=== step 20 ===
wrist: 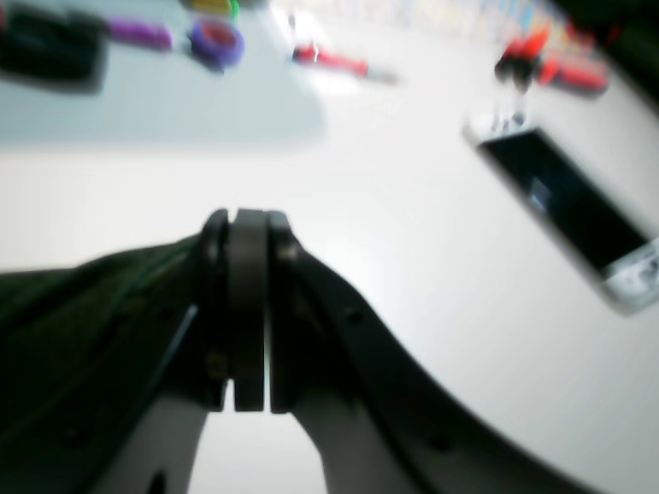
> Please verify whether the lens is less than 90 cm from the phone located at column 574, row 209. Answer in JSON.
{"answer": true}
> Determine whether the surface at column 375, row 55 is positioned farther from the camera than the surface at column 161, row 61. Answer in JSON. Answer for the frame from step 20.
{"answer": true}
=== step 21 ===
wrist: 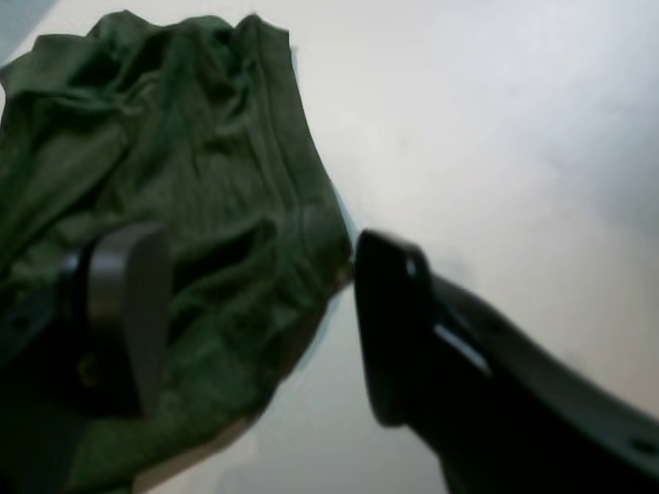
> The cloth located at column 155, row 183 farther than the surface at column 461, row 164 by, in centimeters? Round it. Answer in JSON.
{"answer_cm": 6}
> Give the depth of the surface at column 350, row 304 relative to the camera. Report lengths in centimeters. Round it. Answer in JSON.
{"answer_cm": 19}
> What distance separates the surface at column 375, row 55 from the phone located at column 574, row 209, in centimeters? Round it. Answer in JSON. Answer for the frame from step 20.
{"answer_cm": 27}
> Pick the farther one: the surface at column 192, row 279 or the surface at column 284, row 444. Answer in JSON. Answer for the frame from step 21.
{"answer": "surface at column 192, row 279"}
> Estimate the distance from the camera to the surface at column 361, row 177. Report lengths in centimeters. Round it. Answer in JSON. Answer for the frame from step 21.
{"answer_cm": 20}
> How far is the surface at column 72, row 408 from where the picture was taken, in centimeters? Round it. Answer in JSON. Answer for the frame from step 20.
{"answer_cm": 6}
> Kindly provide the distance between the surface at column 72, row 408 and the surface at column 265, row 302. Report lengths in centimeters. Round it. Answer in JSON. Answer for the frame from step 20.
{"answer_cm": 4}
